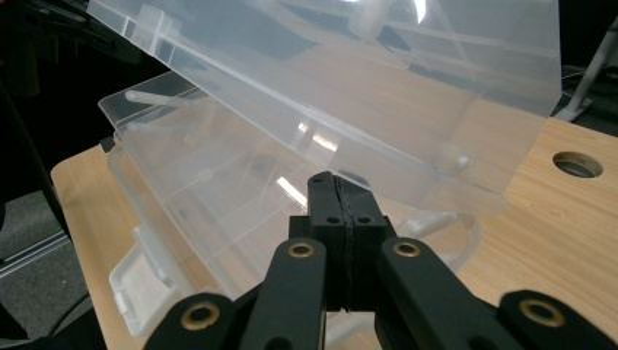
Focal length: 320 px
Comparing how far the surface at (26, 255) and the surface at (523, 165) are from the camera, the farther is the surface at (26, 255).
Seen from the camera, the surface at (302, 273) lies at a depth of six centimetres.
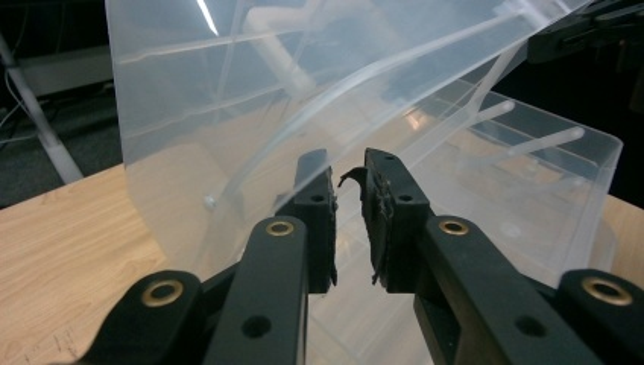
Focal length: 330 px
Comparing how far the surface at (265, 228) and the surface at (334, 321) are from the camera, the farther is the surface at (334, 321).
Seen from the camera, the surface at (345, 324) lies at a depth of thirty-one centimetres.
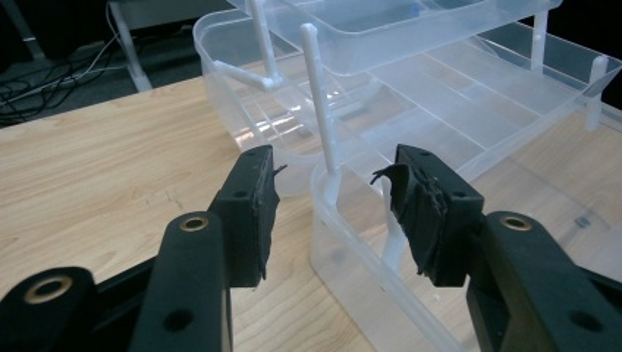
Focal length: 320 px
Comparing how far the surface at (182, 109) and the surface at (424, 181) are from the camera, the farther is the surface at (182, 109).
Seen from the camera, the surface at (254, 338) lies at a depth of twenty-five centimetres.
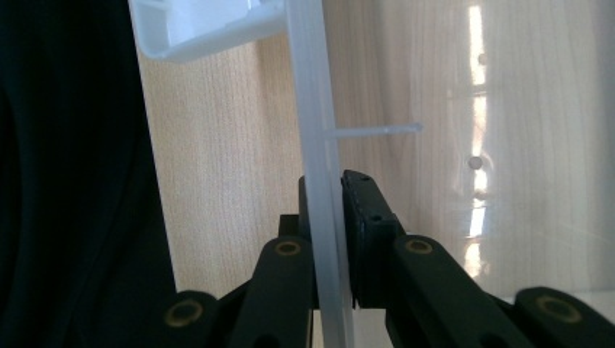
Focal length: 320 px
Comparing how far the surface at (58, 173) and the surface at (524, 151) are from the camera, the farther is the surface at (58, 173).
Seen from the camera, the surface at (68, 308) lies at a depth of twenty-two centimetres.
